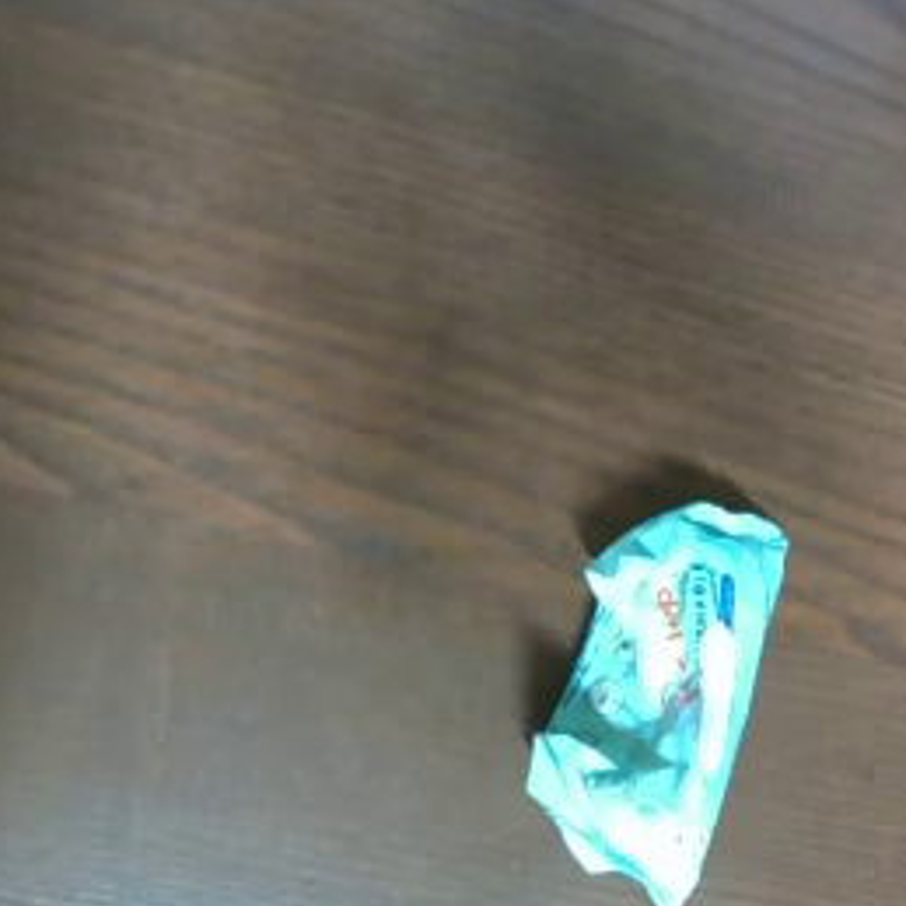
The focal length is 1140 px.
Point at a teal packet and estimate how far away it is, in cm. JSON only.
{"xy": [634, 750], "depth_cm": 31.8}
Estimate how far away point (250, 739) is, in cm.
33.5
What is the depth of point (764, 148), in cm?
38.8
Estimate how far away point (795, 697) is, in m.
0.366
